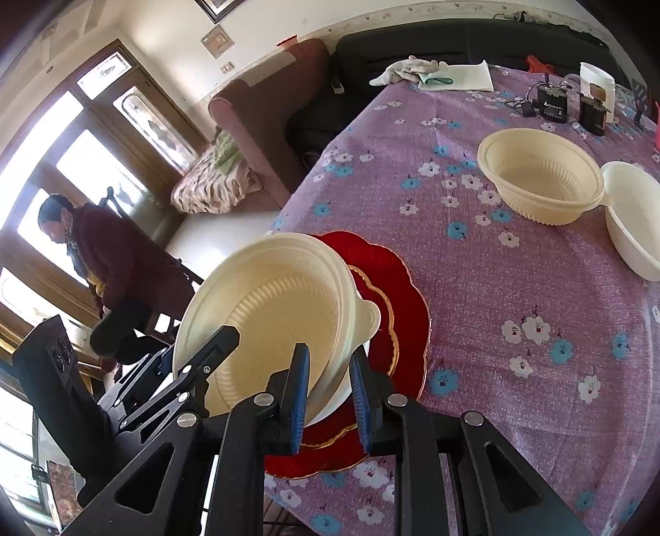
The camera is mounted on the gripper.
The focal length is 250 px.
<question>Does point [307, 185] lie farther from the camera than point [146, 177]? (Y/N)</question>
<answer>N</answer>
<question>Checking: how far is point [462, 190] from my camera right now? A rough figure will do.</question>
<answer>About 239 millimeters from the camera.</answer>
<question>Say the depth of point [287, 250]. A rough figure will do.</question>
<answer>Close to 178 millimeters.</answer>
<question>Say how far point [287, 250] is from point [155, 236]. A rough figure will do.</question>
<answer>Looks like 2982 millimeters.</answer>
